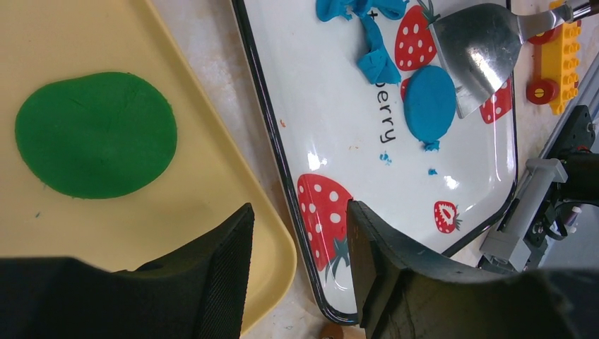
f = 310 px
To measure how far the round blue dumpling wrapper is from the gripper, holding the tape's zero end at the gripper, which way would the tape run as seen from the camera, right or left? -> right
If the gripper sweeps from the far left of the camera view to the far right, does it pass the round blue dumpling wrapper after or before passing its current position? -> after
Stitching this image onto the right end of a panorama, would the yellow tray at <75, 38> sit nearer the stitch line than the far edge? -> yes
